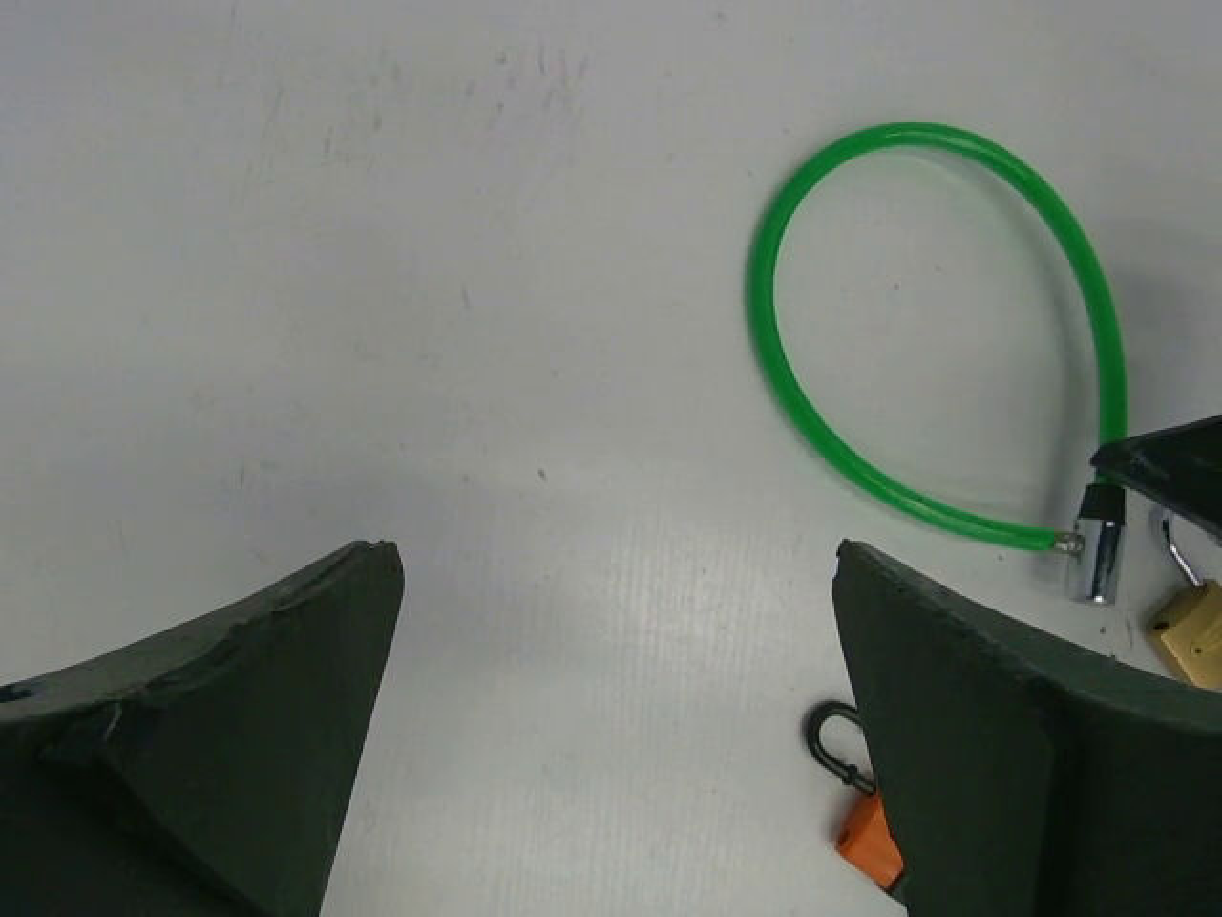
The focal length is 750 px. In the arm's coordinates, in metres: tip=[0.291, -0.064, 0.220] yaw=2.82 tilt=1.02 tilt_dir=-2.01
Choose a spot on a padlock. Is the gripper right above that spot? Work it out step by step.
Padlock: pixel (1186, 629)
Where the gripper would land: (533, 561)
Offset right in the picture ≈ 0.333 m
Offset up in the picture ≈ -0.031 m
Picture right, in the arm's axes = (cos(yaw), sin(yaw)) = (cos(2.82), sin(2.82)) = (-0.949, 0.316)
Picture up, in the arm's axes = (-sin(yaw), cos(yaw)) = (-0.316, -0.949)
Move = offset right × picture right + offset up × picture up = 0.333 × (-0.949, 0.316) + (-0.031) × (-0.316, -0.949) = (-0.306, 0.135) m
Target = tip + move = (0.291, -0.064) + (-0.306, 0.135) = (-0.015, 0.071) m
Length of the move = √((-0.306)² + 0.135²) = 0.334 m
Lined up (within 0.02 m)? 0.334 ≥ 0.02, so no
